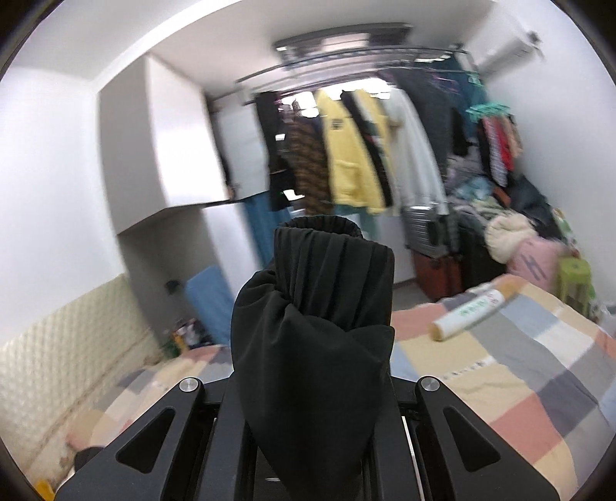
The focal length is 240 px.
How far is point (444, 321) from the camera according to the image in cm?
64.1

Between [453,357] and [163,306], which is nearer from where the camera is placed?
[453,357]

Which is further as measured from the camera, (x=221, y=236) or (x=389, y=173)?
(x=221, y=236)

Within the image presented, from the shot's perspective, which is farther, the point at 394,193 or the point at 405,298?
the point at 405,298

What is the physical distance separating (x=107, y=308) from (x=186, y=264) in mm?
615

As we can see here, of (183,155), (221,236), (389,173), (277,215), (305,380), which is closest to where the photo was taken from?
(305,380)

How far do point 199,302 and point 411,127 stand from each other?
1375 mm

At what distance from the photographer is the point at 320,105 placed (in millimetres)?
1021

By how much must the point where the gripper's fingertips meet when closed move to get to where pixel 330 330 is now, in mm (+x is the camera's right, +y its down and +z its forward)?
(7, -13, -57)

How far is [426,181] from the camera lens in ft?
3.460

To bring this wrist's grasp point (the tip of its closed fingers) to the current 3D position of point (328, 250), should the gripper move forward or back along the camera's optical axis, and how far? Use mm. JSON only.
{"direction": "back", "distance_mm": 48}

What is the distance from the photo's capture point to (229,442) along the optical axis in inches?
1.81

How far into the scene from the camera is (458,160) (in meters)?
1.399

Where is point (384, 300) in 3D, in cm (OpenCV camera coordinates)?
(2.8, 1.5, 7.9)

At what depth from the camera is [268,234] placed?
2.032 meters

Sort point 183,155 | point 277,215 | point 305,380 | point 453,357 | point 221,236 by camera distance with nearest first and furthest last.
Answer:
point 305,380 < point 453,357 < point 183,155 < point 221,236 < point 277,215

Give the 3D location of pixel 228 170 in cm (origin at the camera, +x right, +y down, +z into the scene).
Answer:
(-65.3, -72.4, 182.8)

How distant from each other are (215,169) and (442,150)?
1.457 metres

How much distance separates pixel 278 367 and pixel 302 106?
1277 mm

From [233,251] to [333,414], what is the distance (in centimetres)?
162.2

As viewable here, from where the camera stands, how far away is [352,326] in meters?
0.078

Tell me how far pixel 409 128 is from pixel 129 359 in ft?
6.043

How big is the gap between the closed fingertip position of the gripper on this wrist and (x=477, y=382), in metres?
0.603

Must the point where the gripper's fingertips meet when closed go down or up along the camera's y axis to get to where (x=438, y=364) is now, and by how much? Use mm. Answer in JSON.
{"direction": "down", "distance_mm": 274}

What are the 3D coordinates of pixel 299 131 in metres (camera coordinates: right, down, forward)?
(-0.030, -0.587, 1.004)

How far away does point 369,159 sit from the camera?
98.8cm

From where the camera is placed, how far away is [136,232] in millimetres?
1164
